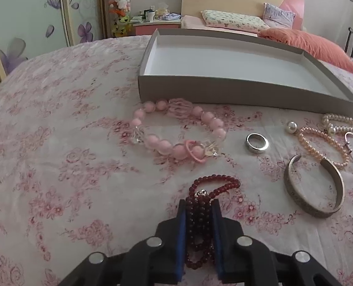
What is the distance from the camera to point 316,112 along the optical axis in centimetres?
20.6

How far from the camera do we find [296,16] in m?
1.59

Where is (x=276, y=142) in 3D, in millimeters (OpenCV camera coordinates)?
(98, -2, 170)

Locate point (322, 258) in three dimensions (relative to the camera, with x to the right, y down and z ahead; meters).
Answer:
(0.109, 0.086, 0.091)

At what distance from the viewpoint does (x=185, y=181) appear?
142mm

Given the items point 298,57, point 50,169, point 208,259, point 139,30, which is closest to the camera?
point 208,259

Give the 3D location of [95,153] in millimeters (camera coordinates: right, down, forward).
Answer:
(-73, 9, 159)

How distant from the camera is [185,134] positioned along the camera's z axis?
17.6 centimetres

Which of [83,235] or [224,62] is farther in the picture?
[224,62]

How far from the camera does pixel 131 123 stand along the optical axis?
0.17 meters

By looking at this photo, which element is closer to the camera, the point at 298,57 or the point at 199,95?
the point at 199,95

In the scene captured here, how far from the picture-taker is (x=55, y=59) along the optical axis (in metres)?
0.34

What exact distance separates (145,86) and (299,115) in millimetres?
186

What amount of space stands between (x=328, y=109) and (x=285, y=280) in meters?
0.25

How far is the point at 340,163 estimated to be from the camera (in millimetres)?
147

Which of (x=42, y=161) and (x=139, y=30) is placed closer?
(x=42, y=161)

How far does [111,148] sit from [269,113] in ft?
0.57

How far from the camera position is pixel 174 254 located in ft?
0.22

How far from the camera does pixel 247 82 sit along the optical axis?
0.18 metres

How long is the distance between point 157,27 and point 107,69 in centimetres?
172.4

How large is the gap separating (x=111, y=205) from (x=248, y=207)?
10.1cm

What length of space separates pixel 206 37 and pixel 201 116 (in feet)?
0.77

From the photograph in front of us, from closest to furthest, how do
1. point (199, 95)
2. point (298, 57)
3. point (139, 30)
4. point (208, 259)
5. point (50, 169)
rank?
point (208, 259)
point (50, 169)
point (199, 95)
point (298, 57)
point (139, 30)
